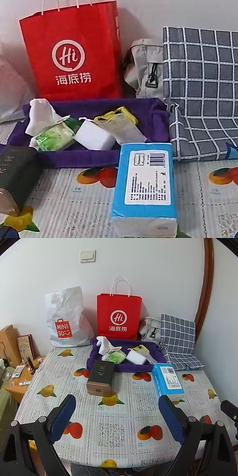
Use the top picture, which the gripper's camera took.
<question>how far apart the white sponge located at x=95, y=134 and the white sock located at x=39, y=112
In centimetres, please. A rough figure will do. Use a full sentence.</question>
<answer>The actual distance between the white sponge located at x=95, y=134 and the white sock located at x=39, y=112 is close to 17 centimetres.</answer>
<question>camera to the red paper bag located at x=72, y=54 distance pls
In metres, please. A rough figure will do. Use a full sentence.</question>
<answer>The range from the camera to the red paper bag located at x=72, y=54 is 0.58 metres.</answer>
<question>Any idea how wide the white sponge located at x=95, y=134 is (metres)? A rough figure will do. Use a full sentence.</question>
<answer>Measured across, the white sponge located at x=95, y=134 comes to 0.05 metres.</answer>
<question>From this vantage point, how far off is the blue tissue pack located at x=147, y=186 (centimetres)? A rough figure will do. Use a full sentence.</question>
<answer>The depth of the blue tissue pack located at x=147, y=186 is 37 centimetres.</answer>
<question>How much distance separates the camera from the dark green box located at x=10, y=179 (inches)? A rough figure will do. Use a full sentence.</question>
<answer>The dark green box located at x=10, y=179 appears at a camera distance of 15 inches.</answer>
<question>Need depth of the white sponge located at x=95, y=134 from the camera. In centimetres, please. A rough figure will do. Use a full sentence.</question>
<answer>Along the camera's viewing axis, the white sponge located at x=95, y=134 is 50 centimetres out.</answer>
